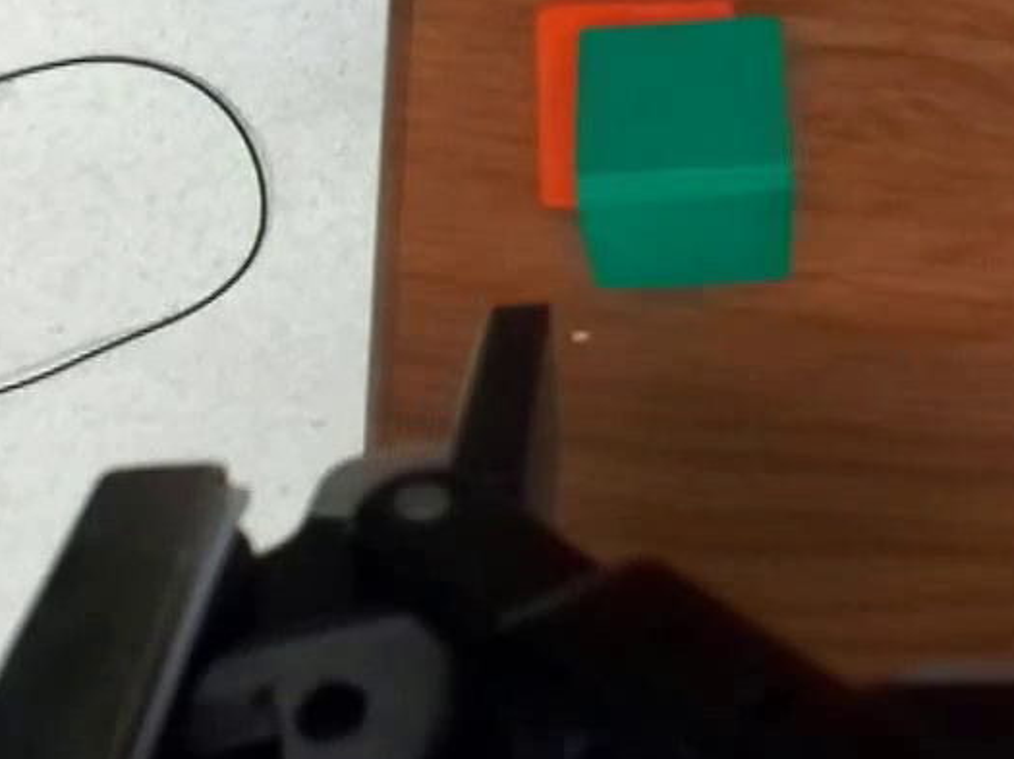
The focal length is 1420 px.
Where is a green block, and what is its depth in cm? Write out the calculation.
Pixel: (680, 95)
Endpoints: (577, 161), (789, 146)
Size in pixels = sqrt((789 - 577)**2 + (161 - 146)**2) = 213 px
Real size ~ 2.9 cm
Distance = focal length * real size / size in pixels = 1420 * 2.9 / 213 = 19.3 cm
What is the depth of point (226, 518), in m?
0.110
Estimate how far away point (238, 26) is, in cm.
102.1
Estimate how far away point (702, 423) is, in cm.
24.8
